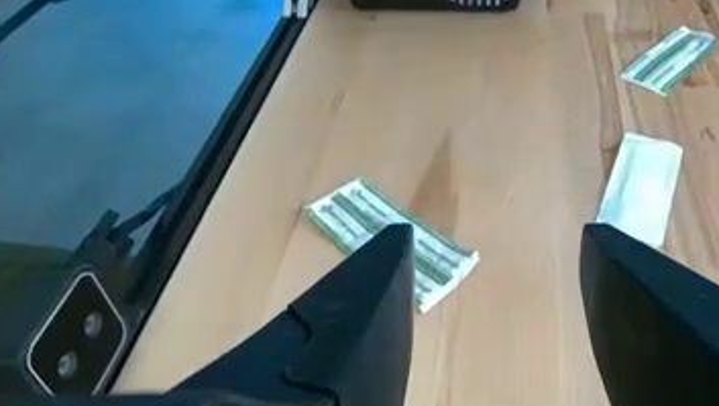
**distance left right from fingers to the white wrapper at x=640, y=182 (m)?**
Right by 0.098 m.

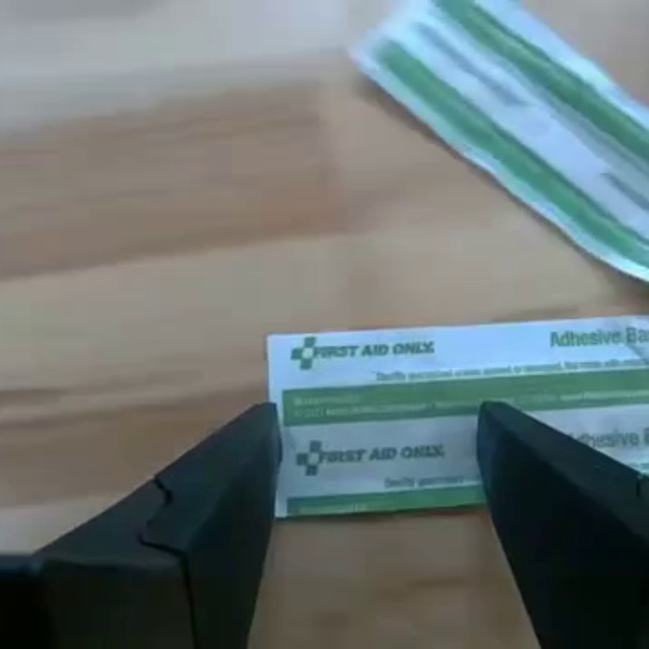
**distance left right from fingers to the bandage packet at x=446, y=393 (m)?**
Right by 0.013 m.

